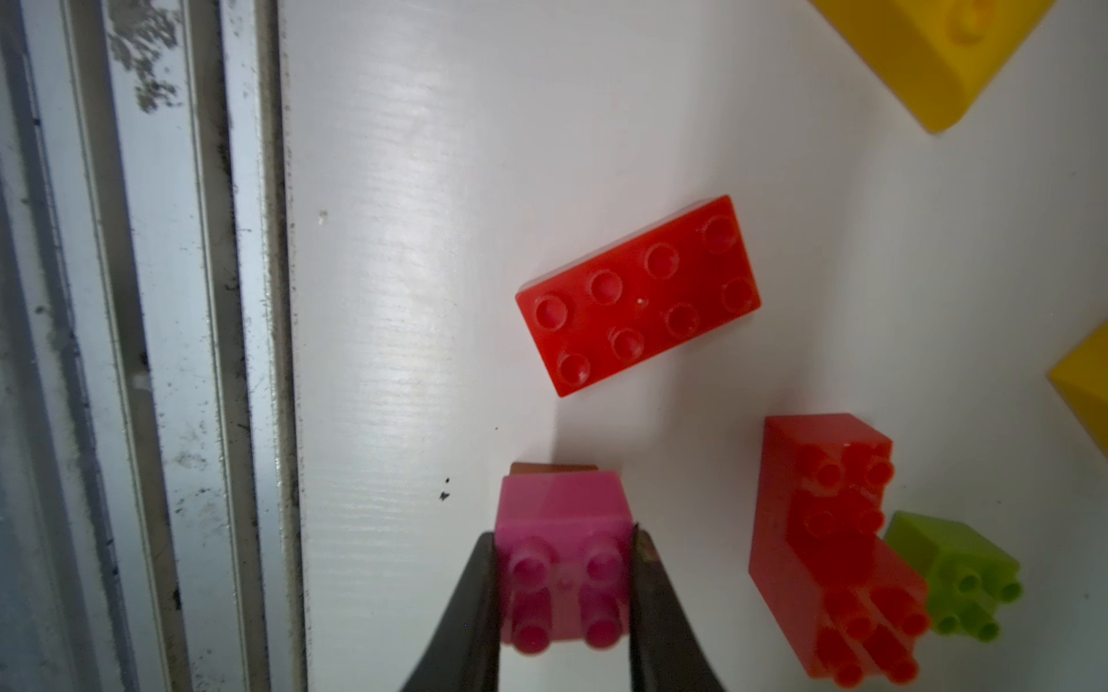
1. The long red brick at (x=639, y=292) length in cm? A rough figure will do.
around 6 cm
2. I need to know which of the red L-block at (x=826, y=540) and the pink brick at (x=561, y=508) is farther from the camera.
the red L-block
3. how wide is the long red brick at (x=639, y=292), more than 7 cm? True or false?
false
